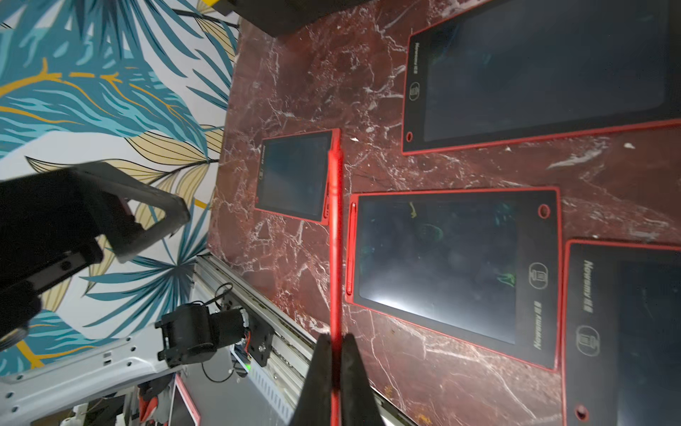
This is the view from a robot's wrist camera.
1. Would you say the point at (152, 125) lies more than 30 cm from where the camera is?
Yes.
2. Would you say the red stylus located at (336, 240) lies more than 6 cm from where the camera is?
Yes.
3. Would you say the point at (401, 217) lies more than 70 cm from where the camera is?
No.
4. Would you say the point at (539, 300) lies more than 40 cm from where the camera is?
No.
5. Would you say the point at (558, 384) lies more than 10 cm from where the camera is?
Yes.
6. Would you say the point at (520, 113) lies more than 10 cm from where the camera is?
Yes.
